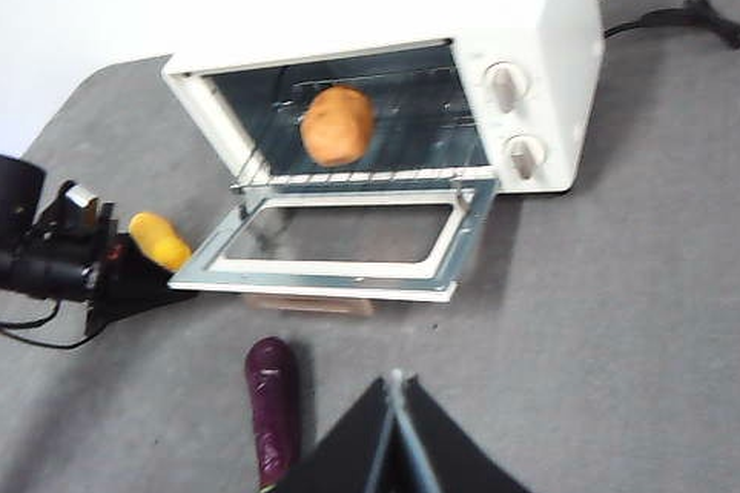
- the purple eggplant near (270, 372) observed depth: 591 mm
- the orange-brown potato near (338, 122) observed depth: 630 mm
- the orange-brown potato near (338, 122) span across: 64 mm
